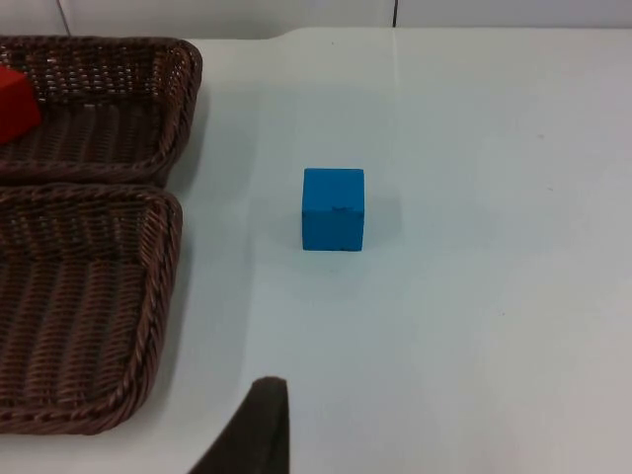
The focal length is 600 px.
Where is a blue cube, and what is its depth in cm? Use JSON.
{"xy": [332, 192], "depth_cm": 47.4}
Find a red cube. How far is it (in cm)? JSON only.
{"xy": [21, 116], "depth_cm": 55.6}
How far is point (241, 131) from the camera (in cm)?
59.9
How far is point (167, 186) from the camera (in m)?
0.55
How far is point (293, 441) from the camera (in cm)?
39.4
